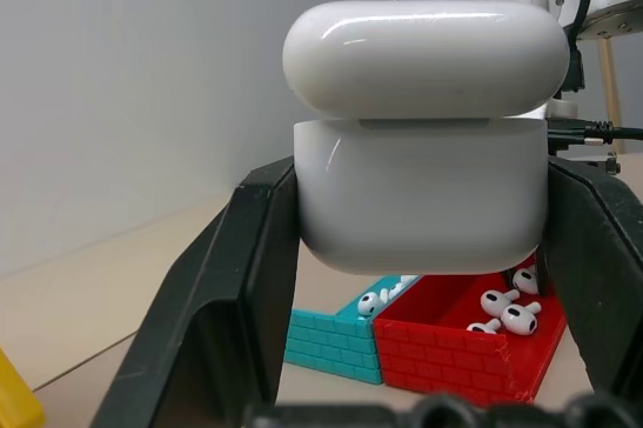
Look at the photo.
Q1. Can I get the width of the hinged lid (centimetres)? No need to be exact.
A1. 2 cm

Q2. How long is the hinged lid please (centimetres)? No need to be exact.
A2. 5 cm

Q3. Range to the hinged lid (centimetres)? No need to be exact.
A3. 7 cm

